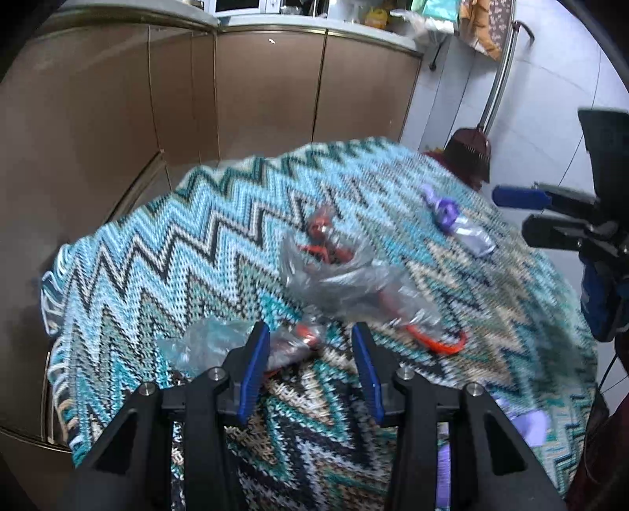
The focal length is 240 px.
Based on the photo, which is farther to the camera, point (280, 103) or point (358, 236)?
point (280, 103)

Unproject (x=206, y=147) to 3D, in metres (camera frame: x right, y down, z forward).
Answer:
(-0.407, -0.453, 0.795)

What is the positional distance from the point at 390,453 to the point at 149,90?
62.0 cm

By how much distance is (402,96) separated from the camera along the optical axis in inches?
34.57

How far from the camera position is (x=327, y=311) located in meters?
0.145

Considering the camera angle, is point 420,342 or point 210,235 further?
point 210,235

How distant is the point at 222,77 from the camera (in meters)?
0.728

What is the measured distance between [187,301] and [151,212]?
0.125 meters

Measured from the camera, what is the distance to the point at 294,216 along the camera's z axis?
0.755 ft

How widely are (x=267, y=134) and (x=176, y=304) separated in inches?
41.36

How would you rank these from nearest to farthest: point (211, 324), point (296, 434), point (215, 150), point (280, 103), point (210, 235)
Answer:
1. point (296, 434)
2. point (211, 324)
3. point (210, 235)
4. point (280, 103)
5. point (215, 150)

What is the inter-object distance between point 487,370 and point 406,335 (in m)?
0.085

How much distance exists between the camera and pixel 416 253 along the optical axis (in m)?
0.220

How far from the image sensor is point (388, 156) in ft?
1.192

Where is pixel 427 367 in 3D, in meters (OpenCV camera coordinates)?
(0.083, 0.073, 0.147)

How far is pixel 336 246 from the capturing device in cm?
17.3

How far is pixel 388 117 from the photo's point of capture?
96.9 cm
